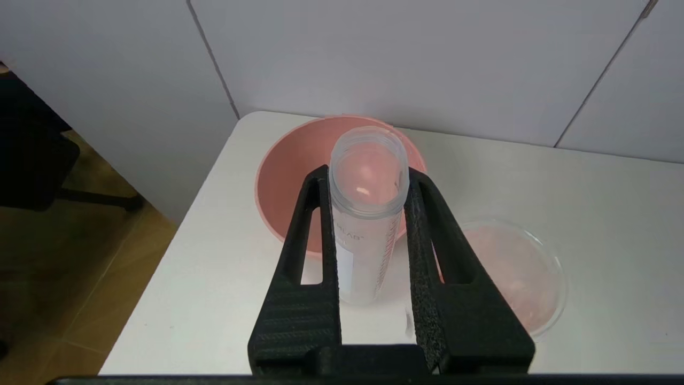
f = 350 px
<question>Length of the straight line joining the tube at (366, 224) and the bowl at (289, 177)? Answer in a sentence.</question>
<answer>The tube at (366, 224) and the bowl at (289, 177) sit about 9 inches from each other.</answer>
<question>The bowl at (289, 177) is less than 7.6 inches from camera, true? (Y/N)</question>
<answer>N</answer>
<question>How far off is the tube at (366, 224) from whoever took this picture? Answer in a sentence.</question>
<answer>The photo places the tube at (366, 224) at a depth of 5 inches.</answer>
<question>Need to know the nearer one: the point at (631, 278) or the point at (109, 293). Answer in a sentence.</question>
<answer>Looking at the point at (631, 278) and the point at (109, 293), what sits nearer the lens is the point at (631, 278).</answer>
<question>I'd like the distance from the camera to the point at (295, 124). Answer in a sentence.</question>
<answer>The distance from the camera to the point at (295, 124) is 18 inches.</answer>
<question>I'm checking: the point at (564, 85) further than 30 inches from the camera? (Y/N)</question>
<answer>N</answer>
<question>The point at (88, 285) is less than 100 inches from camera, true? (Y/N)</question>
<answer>Y</answer>
